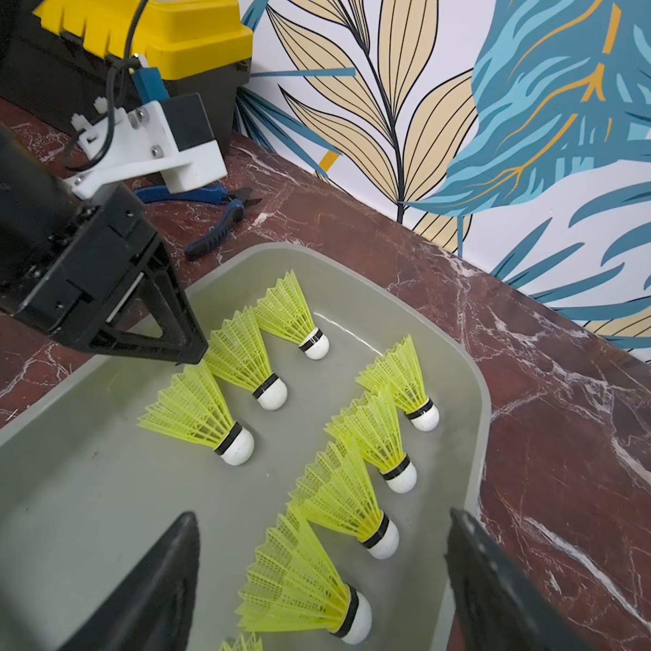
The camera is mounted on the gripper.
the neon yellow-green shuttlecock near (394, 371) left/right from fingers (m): right 0.061
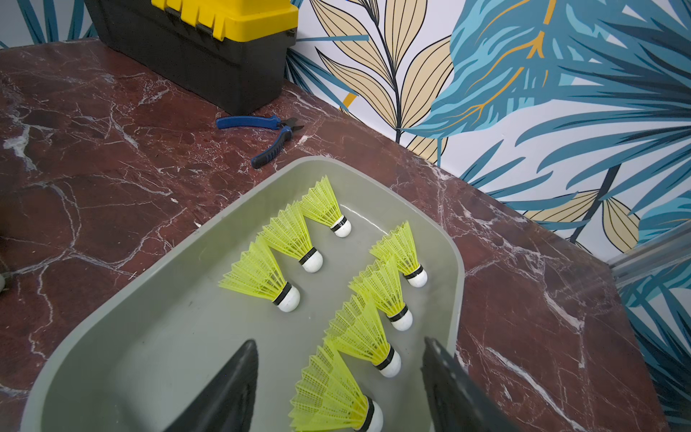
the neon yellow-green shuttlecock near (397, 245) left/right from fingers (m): right 0.070
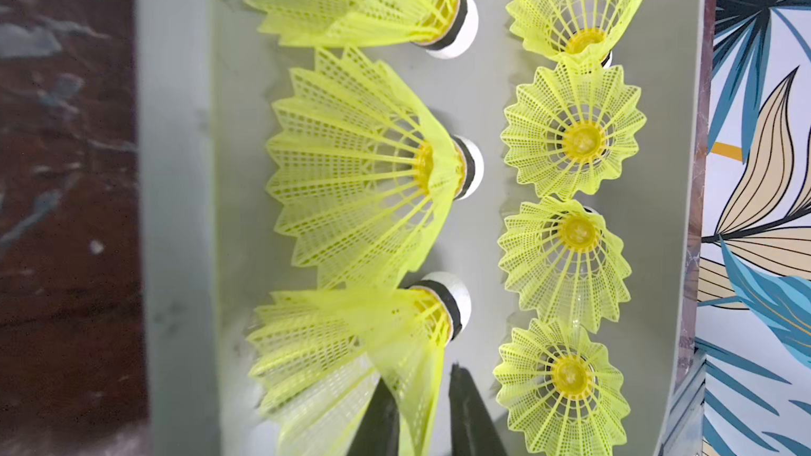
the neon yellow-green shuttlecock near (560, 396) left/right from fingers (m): right 0.084
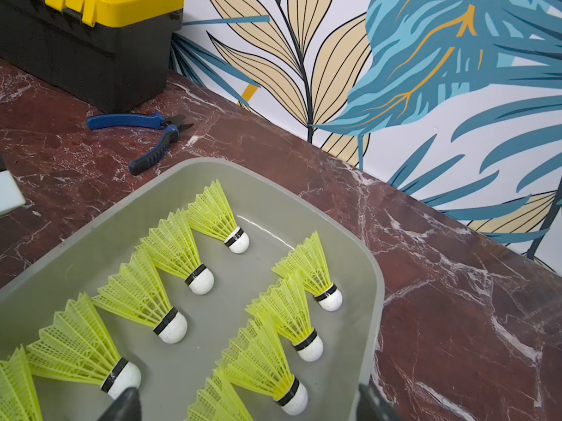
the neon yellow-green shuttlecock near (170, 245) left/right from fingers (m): left 0.077
